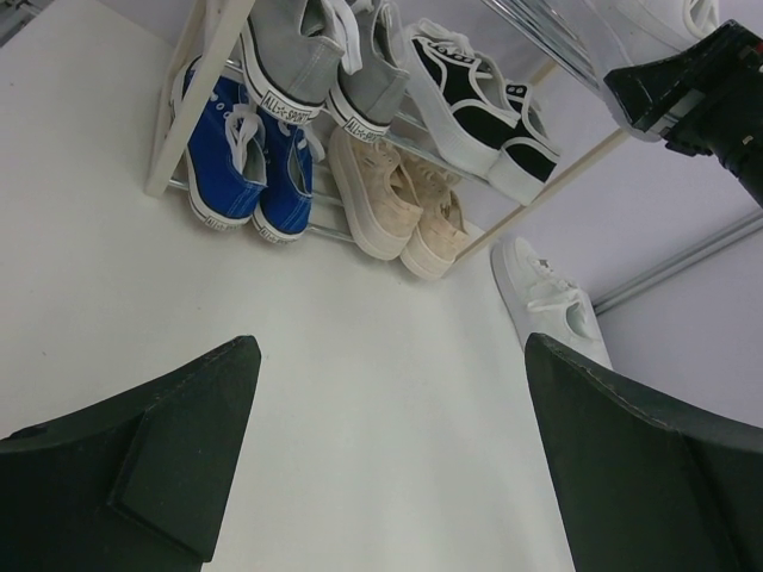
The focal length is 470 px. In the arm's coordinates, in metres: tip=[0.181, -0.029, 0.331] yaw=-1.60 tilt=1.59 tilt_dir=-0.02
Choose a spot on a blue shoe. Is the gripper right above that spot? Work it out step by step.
Blue shoe: at (223, 151)
Spot straight below the gripper: (140, 537)
Offset right in the image: about -0.058 m, ignoring height (the point only appears right of the landing spot because of the viewpoint)
Offset up in the image: about 0.337 m
Image right, in the arm's axes = (cos(yaw), sin(yaw)) = (cos(-1.60), sin(-1.60)) = (-0.029, -1.000)
Image up, in the arm's axes = (-sin(yaw), cos(yaw)) = (1.000, -0.029)
Move = offset right * image right + offset up * image up = -0.058 * (-0.029, -1.000) + 0.337 * (1.000, -0.029) = (0.339, 0.048) m
Target = tip + move = (0.181, -0.029) + (0.339, 0.048) = (0.520, 0.019) m
Length of the move = sqrt(0.339^2 + 0.048^2) = 0.342 m
Lined up (within 0.02 m)? 0.342 >= 0.02, so no
